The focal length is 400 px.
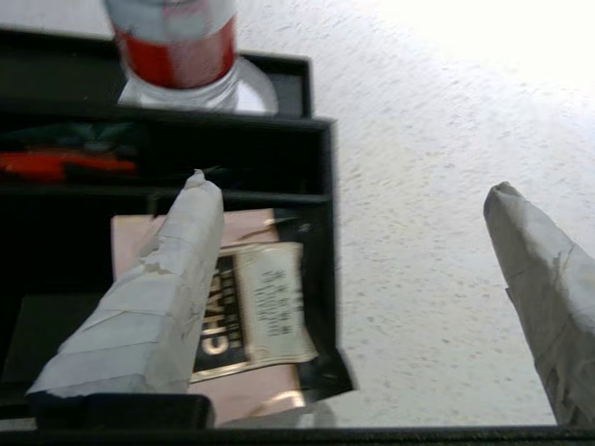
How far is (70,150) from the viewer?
0.596ft

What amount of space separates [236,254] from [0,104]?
117 mm

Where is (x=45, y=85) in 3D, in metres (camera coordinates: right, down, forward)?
(-0.174, -0.095, 0.286)

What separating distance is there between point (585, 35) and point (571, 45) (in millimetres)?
31

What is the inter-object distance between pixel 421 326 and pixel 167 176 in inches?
7.03

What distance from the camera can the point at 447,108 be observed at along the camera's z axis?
0.335 m

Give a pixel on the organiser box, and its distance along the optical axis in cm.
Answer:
[321, 204], 18.7 cm

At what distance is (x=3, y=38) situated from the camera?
11.46 inches

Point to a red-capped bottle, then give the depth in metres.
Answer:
[178, 49], 0.207 metres

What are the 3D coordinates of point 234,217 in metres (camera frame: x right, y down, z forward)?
(-0.028, -0.002, 0.178)

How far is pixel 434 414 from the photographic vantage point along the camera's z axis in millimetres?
234

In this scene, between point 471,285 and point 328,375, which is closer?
point 328,375

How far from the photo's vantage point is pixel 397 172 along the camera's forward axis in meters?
0.300

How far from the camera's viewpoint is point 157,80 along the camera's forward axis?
0.220m

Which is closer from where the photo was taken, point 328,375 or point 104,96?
point 328,375

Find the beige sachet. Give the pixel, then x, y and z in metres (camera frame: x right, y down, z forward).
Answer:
(261, 298), at (-0.015, 0.032, 0.172)

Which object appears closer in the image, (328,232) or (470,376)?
(328,232)

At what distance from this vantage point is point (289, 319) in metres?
0.173

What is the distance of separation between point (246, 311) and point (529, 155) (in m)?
0.287

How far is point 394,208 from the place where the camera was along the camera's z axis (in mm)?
286
